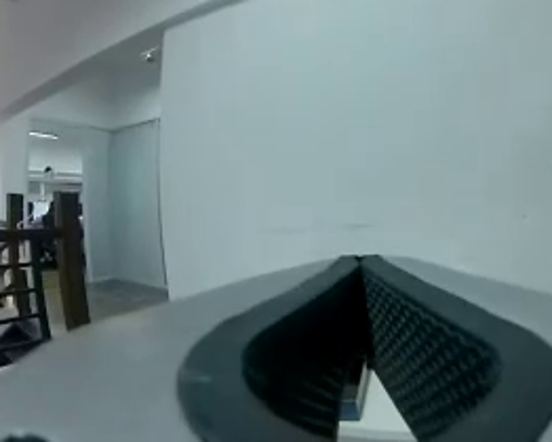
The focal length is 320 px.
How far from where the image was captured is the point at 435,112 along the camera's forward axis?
3.130 feet

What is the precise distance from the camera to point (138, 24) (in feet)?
5.447

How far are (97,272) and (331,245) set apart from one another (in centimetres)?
535.2

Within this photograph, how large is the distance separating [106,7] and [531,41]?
2592mm

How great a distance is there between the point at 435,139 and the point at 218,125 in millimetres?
964

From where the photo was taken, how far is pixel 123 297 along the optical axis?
4647mm

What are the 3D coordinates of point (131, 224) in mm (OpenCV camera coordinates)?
(-2235, 134, 5111)

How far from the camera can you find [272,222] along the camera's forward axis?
1.350m

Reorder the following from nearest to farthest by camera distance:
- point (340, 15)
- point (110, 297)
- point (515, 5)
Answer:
point (515, 5) → point (340, 15) → point (110, 297)

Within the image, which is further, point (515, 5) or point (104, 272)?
point (104, 272)

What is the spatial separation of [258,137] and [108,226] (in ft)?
16.400

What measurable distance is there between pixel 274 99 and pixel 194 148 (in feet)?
1.604

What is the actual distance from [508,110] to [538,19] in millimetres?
365

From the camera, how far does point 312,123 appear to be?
47.27 inches

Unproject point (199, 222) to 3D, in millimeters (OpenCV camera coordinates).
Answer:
(-358, 12, 1563)

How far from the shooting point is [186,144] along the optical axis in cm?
156.6

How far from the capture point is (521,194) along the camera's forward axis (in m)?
0.856

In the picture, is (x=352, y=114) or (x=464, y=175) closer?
(x=464, y=175)

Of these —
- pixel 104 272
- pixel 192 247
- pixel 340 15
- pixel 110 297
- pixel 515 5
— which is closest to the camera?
pixel 515 5

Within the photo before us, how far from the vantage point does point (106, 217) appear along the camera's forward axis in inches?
213.97

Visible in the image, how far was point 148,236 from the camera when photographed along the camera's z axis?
16.092 feet

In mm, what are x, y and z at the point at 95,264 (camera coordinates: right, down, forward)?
(-2966, 846, 5413)

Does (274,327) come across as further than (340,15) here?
No
